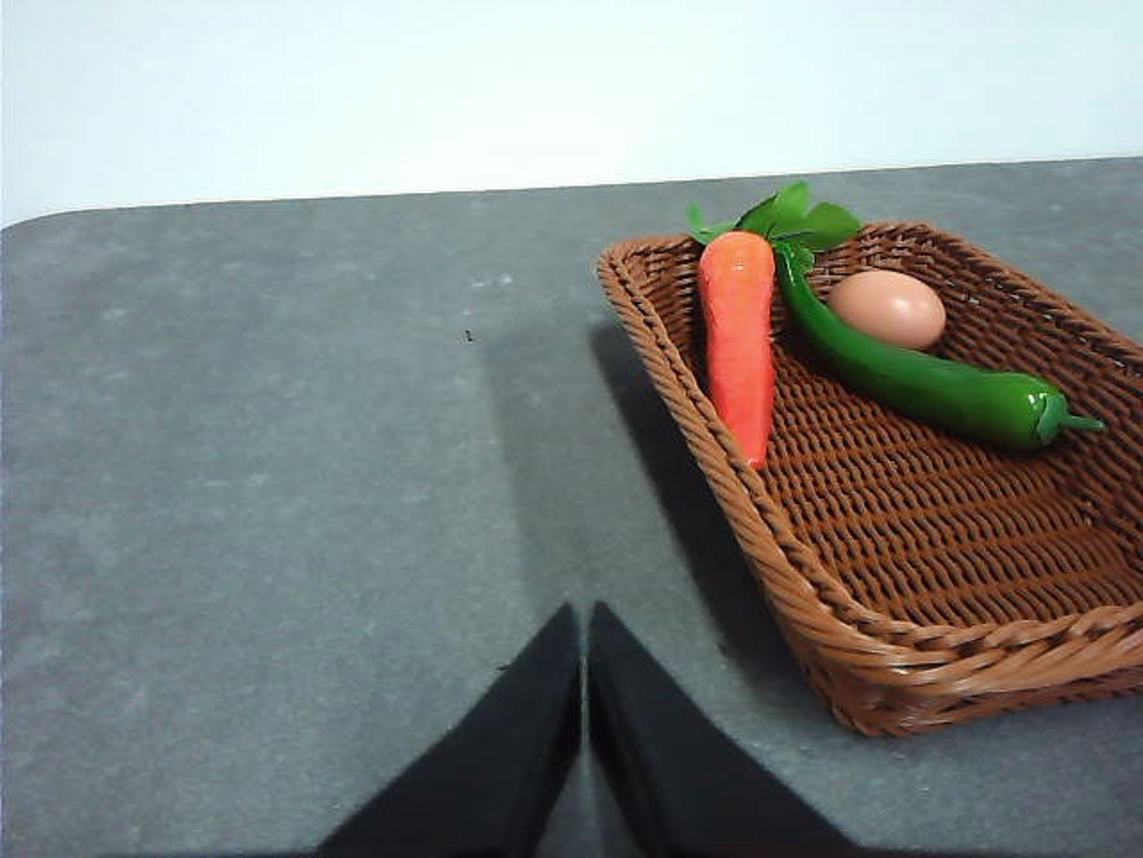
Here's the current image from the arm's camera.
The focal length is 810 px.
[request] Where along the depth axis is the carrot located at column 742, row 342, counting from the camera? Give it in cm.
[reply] 36.2 centimeters
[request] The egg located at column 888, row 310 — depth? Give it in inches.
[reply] 15.8 inches
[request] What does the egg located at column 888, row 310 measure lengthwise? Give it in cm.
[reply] 5.5 centimeters
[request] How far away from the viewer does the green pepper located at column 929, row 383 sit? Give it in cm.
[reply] 35.8 centimeters
